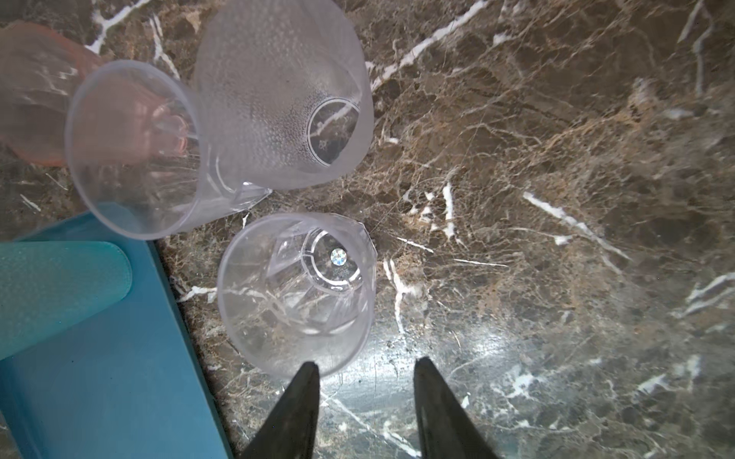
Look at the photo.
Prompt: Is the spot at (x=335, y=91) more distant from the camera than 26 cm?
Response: nope

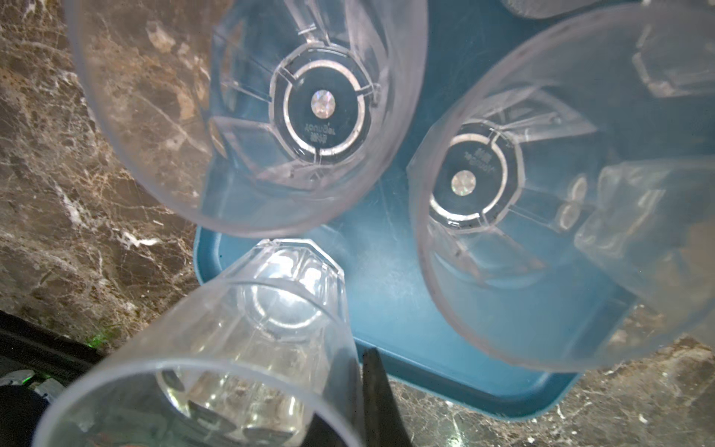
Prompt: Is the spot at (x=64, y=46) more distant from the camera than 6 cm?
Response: yep

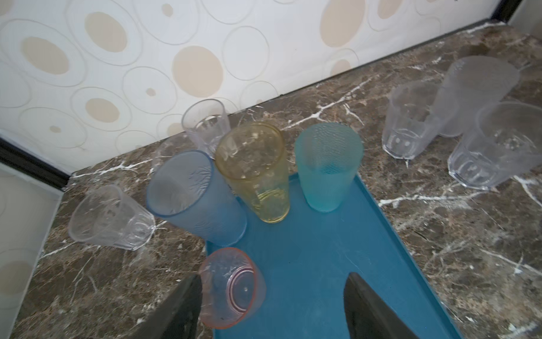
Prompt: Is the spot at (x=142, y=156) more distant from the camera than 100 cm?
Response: nope

